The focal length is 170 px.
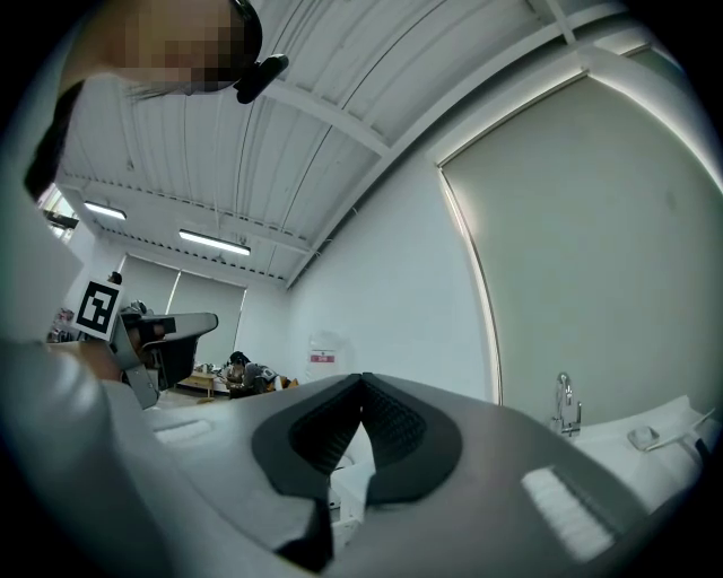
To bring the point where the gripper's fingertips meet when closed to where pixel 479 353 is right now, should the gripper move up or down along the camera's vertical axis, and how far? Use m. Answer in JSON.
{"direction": "down", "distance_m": 0.211}

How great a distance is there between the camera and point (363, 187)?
1627 millimetres

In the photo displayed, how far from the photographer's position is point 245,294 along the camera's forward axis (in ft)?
12.287

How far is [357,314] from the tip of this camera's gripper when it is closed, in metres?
1.315

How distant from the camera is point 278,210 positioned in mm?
2121

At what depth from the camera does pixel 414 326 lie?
901 mm

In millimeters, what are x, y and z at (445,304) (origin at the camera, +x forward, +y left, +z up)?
(775, -409, -77)

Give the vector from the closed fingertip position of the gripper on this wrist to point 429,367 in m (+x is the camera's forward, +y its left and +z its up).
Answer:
(0.641, -0.338, -0.330)

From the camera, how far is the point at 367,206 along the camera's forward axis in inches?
70.19

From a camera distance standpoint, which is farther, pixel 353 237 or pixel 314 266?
pixel 314 266

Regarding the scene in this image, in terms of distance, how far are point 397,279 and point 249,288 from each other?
4.070m

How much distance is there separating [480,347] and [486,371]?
10.2cm

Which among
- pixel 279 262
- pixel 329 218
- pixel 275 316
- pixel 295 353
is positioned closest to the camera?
pixel 329 218

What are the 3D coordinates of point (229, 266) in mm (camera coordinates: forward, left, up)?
(3609, 3271, 533)

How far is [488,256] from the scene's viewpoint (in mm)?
782

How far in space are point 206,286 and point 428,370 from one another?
4904 millimetres

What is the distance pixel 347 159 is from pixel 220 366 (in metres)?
4.589

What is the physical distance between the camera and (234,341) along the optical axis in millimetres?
3337

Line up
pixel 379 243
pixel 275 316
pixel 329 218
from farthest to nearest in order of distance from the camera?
pixel 275 316
pixel 329 218
pixel 379 243

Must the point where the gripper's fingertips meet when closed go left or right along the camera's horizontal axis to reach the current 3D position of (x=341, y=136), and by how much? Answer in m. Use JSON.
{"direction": "left", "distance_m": 0.176}

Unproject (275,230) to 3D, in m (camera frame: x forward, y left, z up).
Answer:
(2.488, 1.385, 0.925)

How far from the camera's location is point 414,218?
1116mm

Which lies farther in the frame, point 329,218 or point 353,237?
point 329,218

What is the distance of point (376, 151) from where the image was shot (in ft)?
4.140

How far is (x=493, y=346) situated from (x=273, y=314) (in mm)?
4323

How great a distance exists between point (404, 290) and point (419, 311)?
178mm

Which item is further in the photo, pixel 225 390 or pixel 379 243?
pixel 225 390
